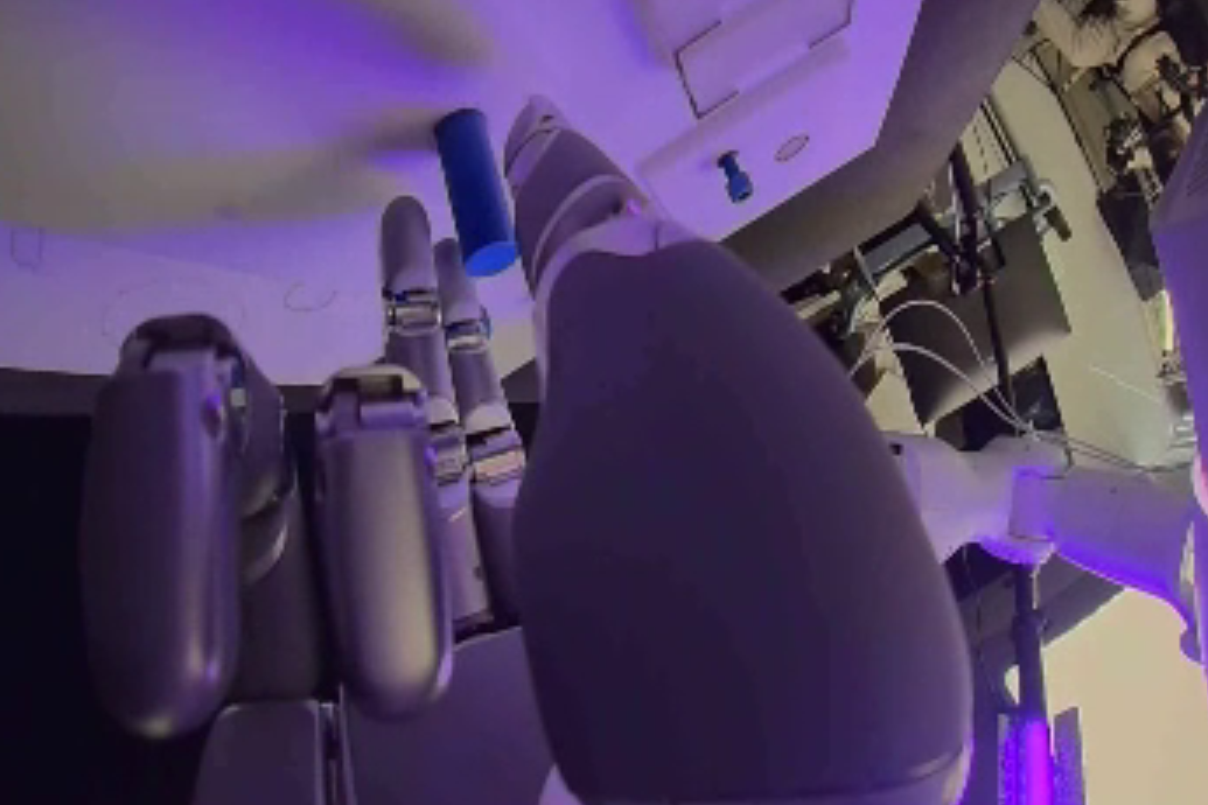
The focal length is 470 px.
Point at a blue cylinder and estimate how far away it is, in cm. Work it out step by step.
Pixel: (467, 145)
Endpoints: (458, 114), (495, 270)
Size in the image = √((495 − 458)² + (270 − 114)²) = 160 px
Actual size ≈ 4.5 cm
Distance = focal length × actual size ÷ size in the image = 470 × 4.5 ÷ 160 = 13.2 cm
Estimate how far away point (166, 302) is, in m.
0.15
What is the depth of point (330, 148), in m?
0.14
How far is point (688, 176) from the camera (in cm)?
24.4
